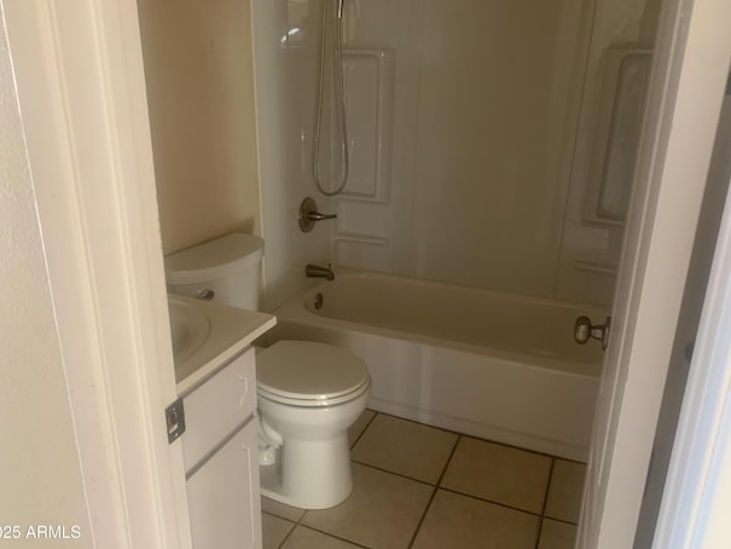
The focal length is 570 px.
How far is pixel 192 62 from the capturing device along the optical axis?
1846 millimetres

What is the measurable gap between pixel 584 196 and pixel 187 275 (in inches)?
70.3

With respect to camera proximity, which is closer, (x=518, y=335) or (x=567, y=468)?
(x=567, y=468)

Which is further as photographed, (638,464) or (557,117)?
(557,117)

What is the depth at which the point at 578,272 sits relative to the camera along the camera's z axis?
2.69 meters

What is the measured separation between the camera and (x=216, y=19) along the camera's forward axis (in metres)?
1.92

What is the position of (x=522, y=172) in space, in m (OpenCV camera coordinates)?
(0.73, -0.48, 2.65)

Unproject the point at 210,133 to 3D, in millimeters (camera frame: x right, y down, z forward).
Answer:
(-540, -491, 1986)

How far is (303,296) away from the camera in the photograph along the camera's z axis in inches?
104

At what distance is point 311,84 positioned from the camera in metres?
2.53

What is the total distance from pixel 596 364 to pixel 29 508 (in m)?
1.92

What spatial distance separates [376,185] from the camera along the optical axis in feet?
9.61

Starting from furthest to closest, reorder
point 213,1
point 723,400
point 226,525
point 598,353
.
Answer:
1. point 598,353
2. point 213,1
3. point 226,525
4. point 723,400

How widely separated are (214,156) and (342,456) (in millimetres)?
1141

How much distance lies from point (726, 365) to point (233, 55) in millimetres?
1923

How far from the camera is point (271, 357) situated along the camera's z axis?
198 cm

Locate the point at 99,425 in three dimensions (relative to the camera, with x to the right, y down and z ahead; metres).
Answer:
(-0.37, 0.21, 0.80)

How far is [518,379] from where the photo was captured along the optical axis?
216cm

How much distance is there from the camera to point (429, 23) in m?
2.60

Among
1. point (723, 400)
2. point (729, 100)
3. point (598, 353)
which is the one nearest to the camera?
point (723, 400)

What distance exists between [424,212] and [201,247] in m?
1.30

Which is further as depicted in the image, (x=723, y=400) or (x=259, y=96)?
(x=259, y=96)

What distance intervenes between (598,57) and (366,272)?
4.80ft
